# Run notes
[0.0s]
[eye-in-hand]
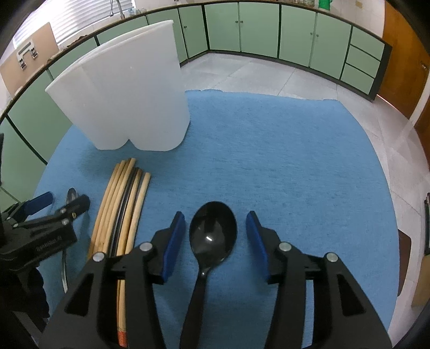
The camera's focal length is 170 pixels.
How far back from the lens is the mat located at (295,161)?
15.5 centimetres
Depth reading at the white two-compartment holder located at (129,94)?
10.7 centimetres
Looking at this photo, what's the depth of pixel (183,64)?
158.0 centimetres
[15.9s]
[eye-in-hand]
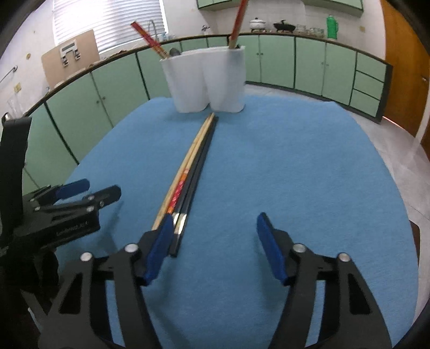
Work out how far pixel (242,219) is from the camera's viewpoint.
14.4 centimetres
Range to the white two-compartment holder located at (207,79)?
25.7 centimetres
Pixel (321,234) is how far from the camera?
12.0 centimetres
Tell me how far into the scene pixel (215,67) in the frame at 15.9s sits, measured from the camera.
23.1 centimetres
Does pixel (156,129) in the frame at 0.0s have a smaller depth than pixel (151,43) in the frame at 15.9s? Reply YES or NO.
YES
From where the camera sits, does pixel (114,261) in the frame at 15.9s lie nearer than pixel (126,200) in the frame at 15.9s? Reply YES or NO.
YES
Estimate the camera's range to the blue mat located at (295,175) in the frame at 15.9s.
17.1 centimetres
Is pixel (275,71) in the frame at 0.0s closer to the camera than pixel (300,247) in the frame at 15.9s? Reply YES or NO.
NO
